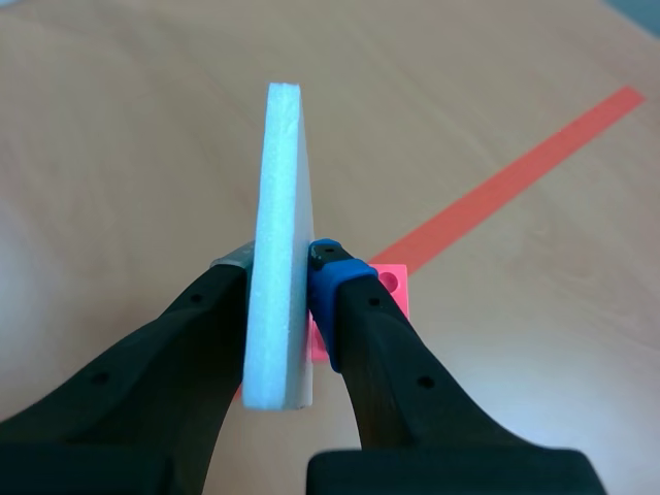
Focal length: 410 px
range the white leaf card seen at x=275, y=196 to pixel x=47, y=94 ... 25.3 cm.
range pixel x=290, y=358 to pixel x=322, y=162 ... 19.2 cm.
range pixel x=155, y=144 to pixel x=434, y=153 ... 18.0 cm.
range pixel x=164, y=431 to pixel x=468, y=19 ... 40.2 cm.
camera-nearest of pixel x=322, y=162 and the white leaf card seen at x=275, y=196 ... The white leaf card seen at x=275, y=196.
